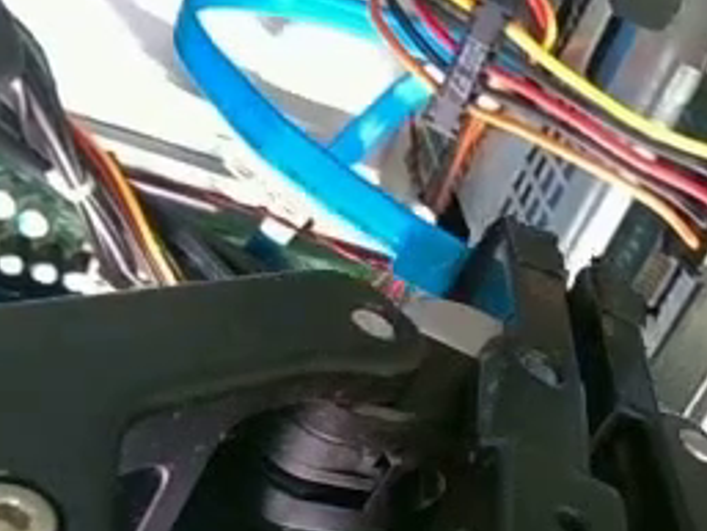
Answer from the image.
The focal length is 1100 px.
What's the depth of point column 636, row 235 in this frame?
18.7 cm
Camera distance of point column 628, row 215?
18.7 cm
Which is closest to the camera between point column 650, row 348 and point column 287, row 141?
point column 287, row 141
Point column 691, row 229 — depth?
17.4 cm
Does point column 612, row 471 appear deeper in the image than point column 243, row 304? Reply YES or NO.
YES
